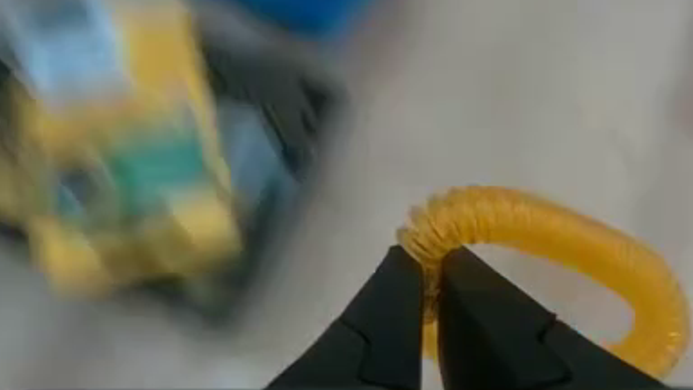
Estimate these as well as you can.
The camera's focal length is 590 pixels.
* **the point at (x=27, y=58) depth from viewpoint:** 0.243 meters
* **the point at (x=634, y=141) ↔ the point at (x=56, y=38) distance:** 0.279 meters
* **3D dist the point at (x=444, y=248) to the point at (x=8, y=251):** 0.248 meters
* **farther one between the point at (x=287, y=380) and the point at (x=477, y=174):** the point at (x=477, y=174)
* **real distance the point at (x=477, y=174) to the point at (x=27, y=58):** 0.207 meters
